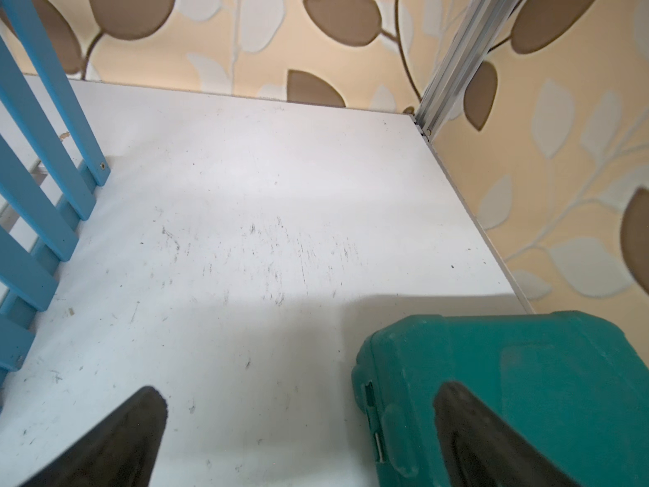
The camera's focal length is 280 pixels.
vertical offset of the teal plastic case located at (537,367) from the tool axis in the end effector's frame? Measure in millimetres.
down by 52

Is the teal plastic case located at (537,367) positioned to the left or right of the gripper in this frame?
right

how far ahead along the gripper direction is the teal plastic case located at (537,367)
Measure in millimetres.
60

